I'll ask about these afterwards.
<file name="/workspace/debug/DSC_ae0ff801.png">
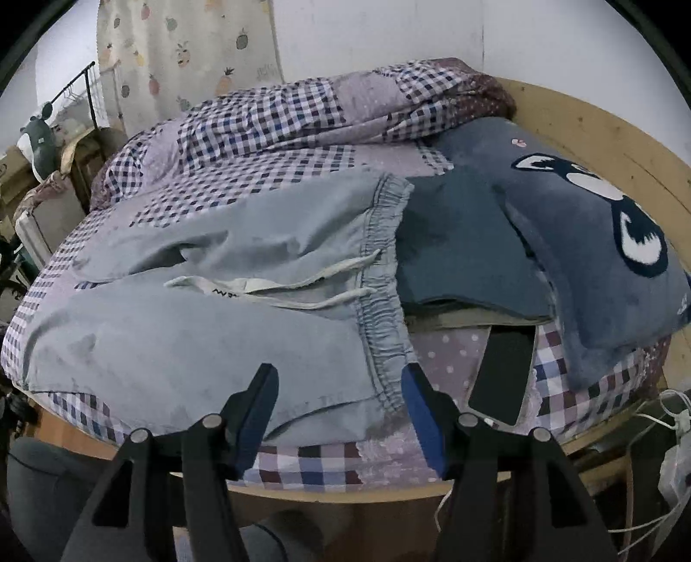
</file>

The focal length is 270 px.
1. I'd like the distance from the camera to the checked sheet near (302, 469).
It's roughly 24.3 cm from the lens.
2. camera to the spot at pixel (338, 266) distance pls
Depth: 34.4 cm.
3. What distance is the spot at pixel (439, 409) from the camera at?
8.2 cm from the camera.
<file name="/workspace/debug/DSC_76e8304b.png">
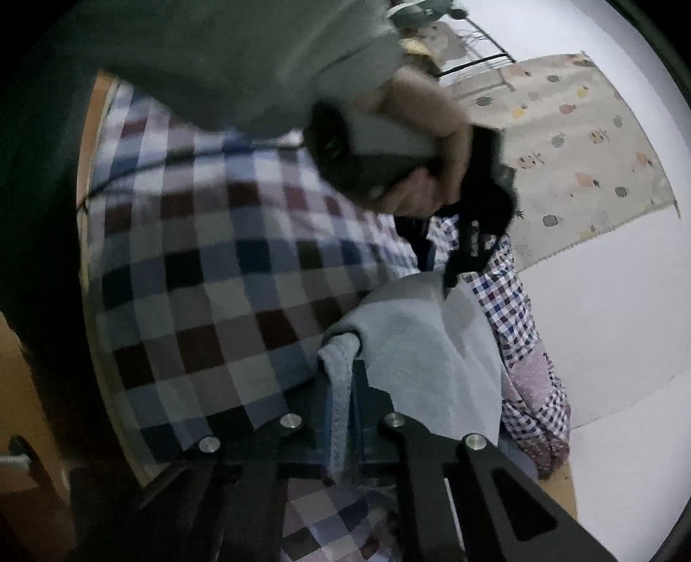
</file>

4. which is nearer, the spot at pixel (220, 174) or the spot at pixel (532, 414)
It looks like the spot at pixel (220, 174) is nearer.
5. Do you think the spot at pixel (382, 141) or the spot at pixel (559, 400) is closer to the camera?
The spot at pixel (382, 141) sits closer.
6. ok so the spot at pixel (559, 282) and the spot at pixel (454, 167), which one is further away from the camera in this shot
Looks like the spot at pixel (559, 282).
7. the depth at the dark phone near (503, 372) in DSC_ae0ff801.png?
28.1 cm.
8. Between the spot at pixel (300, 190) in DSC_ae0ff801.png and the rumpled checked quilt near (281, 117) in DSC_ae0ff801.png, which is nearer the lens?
The spot at pixel (300, 190) in DSC_ae0ff801.png is the nearer one.
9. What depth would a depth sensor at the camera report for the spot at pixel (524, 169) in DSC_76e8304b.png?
The camera is 107.5 cm from the spot at pixel (524, 169) in DSC_76e8304b.png.
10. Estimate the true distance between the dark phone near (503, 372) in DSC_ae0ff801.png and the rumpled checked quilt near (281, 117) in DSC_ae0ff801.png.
Roughly 97.5 cm in a straight line.
